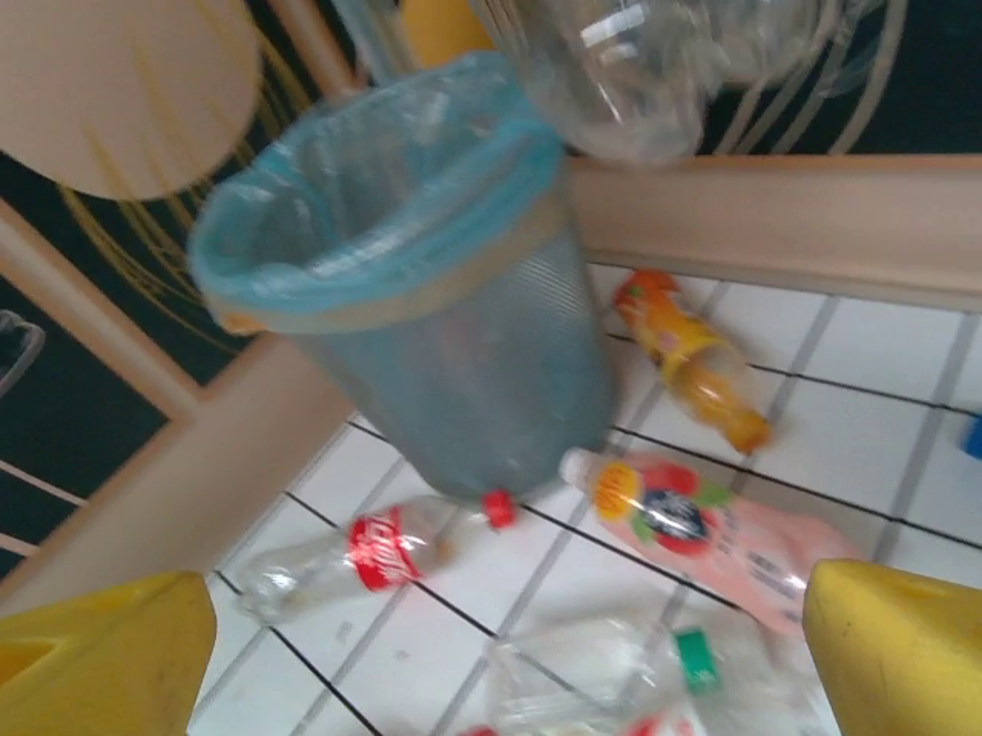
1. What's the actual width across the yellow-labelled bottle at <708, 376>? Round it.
Roughly 6 cm.
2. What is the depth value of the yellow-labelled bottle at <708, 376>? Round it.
Roughly 47 cm.
